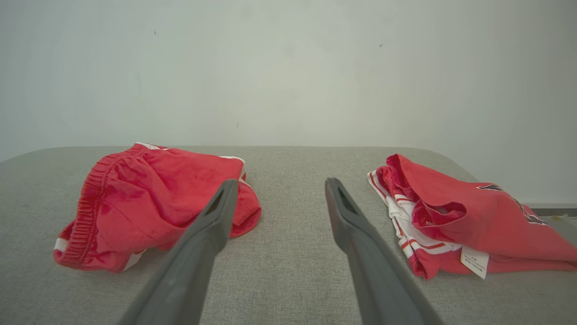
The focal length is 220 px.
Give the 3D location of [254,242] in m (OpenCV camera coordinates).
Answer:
(-0.037, 0.092, 0.250)

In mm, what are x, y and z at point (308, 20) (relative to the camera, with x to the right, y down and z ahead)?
(49, -340, 527)

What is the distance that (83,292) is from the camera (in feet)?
0.67

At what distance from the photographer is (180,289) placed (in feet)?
0.20

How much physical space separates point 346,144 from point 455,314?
519 millimetres

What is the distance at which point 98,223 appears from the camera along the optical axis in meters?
0.18

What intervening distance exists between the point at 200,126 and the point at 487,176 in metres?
0.93

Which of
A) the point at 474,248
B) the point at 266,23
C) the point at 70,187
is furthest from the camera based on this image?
the point at 266,23

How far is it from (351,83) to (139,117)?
62.6 cm

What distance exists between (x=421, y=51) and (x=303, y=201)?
517 mm

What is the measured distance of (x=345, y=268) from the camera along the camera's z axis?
0.735 ft

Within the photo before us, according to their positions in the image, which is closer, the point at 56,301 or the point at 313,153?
the point at 56,301

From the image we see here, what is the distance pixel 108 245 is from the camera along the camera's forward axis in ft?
0.60

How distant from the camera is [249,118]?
25.49 inches

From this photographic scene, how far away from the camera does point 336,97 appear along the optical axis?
2.004 feet

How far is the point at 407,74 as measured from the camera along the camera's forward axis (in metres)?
0.57

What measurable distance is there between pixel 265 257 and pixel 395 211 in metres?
0.17

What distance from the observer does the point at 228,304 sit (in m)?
0.20

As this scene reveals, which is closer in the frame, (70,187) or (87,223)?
(87,223)

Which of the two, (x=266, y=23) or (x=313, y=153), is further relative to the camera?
(x=266, y=23)

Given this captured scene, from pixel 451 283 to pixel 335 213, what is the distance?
21.1cm

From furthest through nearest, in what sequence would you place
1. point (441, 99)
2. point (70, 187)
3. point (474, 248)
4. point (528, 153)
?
point (528, 153)
point (441, 99)
point (70, 187)
point (474, 248)

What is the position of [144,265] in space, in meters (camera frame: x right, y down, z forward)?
(-0.150, 0.109, 0.228)
